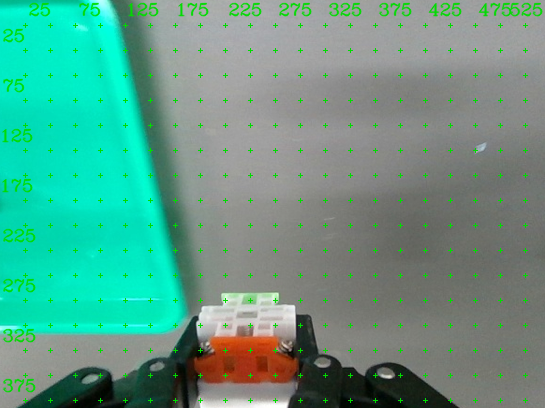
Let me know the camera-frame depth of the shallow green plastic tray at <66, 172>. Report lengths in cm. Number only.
33.1
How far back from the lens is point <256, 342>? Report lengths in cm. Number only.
12.7
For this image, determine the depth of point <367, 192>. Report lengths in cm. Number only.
32.8
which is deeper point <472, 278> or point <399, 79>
point <472, 278>
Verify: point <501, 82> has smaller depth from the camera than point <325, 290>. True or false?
true
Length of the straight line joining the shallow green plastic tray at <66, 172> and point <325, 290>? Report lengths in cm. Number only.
27.8
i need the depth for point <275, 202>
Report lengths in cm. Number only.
33.8
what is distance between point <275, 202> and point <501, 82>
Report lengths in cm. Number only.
20.5
